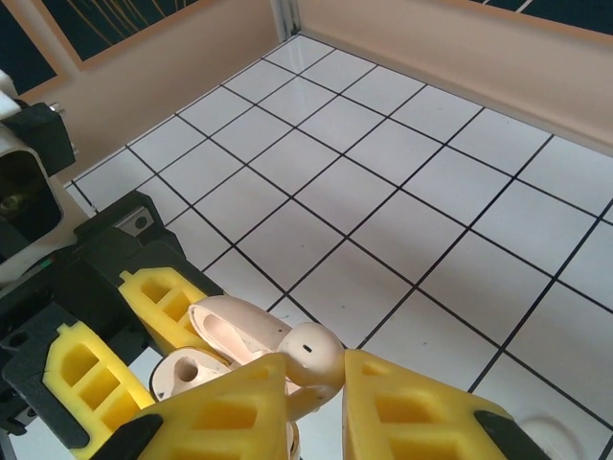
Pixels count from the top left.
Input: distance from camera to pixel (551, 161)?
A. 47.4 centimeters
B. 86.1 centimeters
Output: A.
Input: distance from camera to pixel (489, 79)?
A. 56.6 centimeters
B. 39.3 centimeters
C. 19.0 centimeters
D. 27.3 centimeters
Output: A.
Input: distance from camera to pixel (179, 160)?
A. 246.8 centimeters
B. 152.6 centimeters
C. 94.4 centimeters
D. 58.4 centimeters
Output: D.
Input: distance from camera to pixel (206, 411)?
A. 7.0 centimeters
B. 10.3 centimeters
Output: A.
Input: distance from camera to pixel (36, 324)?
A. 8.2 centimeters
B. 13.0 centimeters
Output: B.
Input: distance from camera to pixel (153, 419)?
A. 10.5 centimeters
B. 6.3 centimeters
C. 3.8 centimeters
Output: B.
